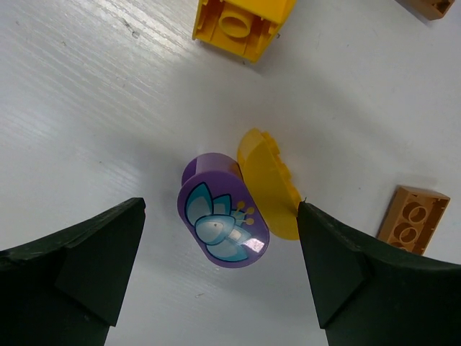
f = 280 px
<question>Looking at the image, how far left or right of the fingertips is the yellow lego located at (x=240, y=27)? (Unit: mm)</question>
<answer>10 millimeters right</answer>
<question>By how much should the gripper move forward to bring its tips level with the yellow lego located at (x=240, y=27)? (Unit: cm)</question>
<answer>4.1 centimeters</answer>
